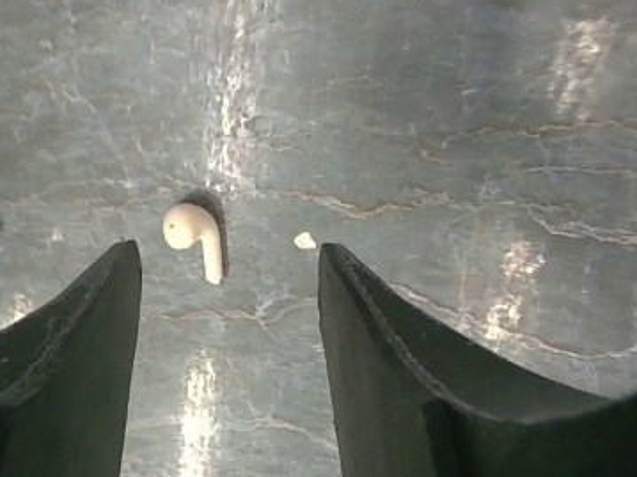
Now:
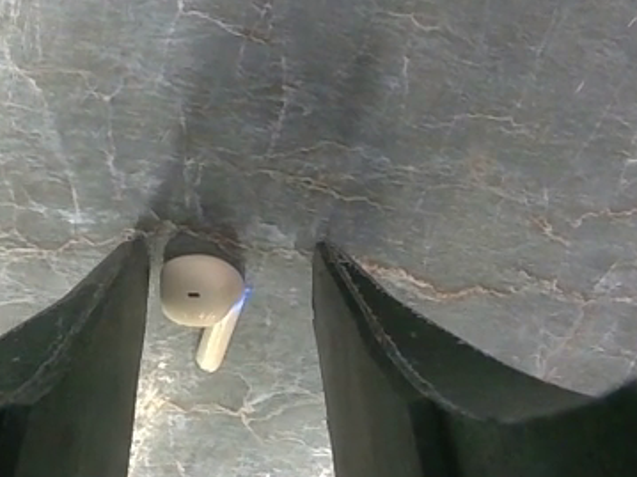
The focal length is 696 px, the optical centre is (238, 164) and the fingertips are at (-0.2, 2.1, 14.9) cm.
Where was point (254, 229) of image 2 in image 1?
[228, 178]
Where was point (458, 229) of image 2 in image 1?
[359, 161]
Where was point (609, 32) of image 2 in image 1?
[411, 5]
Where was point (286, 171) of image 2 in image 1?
[236, 136]
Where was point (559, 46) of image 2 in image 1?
[380, 22]
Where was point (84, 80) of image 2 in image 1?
[115, 99]
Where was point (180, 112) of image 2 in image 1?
[168, 109]
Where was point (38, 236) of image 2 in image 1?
[112, 199]
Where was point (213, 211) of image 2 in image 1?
[202, 169]
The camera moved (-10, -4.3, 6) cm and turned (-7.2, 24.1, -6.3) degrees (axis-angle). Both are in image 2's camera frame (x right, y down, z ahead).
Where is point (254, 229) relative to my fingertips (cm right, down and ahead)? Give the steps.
Match in image 1: (228, 178)
Lens distortion: small
Corrected for the turn = (228, 178) rotated by (7.2, -24.1, 6.3) degrees = (-83, 67)
Parallax in x = -83 - 254 = -337 px
Pixels from centre = -83 - 238 = -321 px
Depth = (focal length × move right - pixels from centre × move ahead) / parallax = (696 × (-10) - (-321) × 6) / (-337) = (-6960 - (-1926)) / (-337) = -5034 / (-337) = 14.9 cm
Right of the camera = (x - centre x) × depth / focal length = (254 - 238) × 14.9 / 696 = 0.3 cm
Down from the camera = (y - centre y) × depth / focal length = (229 - 164) × 14.9 / 696 = 1.4 cm
Offset = (right, down, depth) - fingertips = (0.3, 1.4, 14.9) - (-0.2, 2.1, 14.9) = (0.5, -0.7, 0.0) cm
If I closed now, would that point be between the fingertips? maybe
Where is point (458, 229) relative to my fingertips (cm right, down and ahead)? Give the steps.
Match in image 1: (359, 161)
Lens distortion: small
Corrected for the turn = (359, 161) rotated by (7.2, -24.1, 6.3) degrees = (66, 68)
Parallax in x = 66 - 458 = -392 px
Pixels from centre = 66 - 238 = -172 px
Depth = (focal length × move right - pixels from centre × move ahead) / parallax = (696 × (-10) - (-172) × 6) / (-392) = (-6960 - (-1032)) / (-392) = -5928 / (-392) = 15.1 cm
Right of the camera = (x - centre x) × depth / focal length = (458 - 238) × 15.1 / 696 = 4.8 cm
Down from the camera = (y - centre y) × depth / focal length = (229 - 164) × 15.1 / 696 = 1.4 cm
Offset = (right, down, depth) - fingertips = (4.8, 1.4, 15.1) - (-0.2, 2.1, 14.9) = (5.0, -0.7, 0.2) cm
If I closed now, would that point be between the fingertips? no
